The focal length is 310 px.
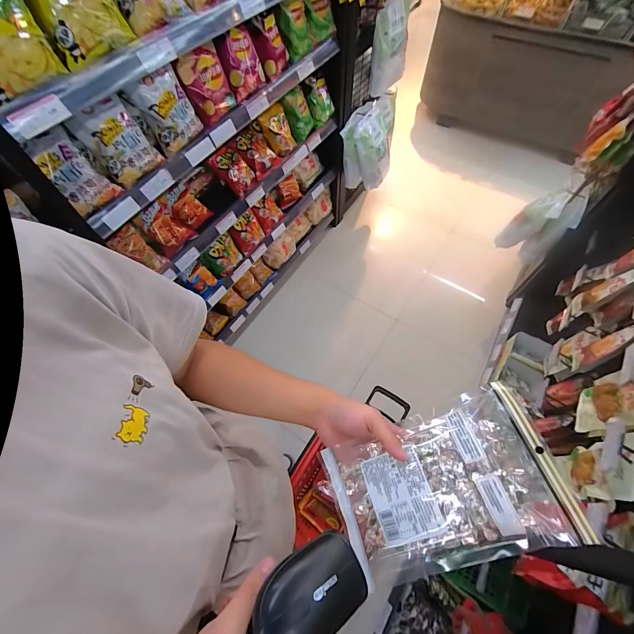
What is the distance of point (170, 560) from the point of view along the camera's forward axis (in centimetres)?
26.8

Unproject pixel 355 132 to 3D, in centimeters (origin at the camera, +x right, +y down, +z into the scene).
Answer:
(20.5, -97.0, 163.6)

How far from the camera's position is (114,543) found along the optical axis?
0.718 ft

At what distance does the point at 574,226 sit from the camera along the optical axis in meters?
1.364

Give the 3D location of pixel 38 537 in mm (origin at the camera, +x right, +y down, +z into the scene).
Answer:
(-162, 128, 180)

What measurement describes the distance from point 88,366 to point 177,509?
0.158 m

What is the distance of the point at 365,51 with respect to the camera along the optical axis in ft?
5.209

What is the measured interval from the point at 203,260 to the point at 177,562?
1205 millimetres

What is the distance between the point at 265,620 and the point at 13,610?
0.169 meters

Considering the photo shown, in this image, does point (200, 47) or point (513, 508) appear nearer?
point (513, 508)

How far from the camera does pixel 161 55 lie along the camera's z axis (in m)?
0.780

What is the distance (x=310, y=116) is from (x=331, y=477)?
1.562 m

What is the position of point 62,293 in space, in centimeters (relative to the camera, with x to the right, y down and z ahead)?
(-18.6, -1.7, 22.8)

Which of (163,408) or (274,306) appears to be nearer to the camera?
(163,408)

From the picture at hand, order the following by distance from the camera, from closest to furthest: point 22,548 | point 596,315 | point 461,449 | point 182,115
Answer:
point 22,548, point 461,449, point 182,115, point 596,315

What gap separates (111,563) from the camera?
0.217 metres

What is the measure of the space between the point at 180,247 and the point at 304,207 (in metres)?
0.831

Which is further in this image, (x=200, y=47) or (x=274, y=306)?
(x=274, y=306)

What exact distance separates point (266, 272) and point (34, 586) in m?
1.634

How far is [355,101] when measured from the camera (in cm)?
169.0

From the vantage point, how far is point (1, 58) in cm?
56.8

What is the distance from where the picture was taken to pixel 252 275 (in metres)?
1.718

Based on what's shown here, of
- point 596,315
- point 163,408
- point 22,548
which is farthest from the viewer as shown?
point 596,315
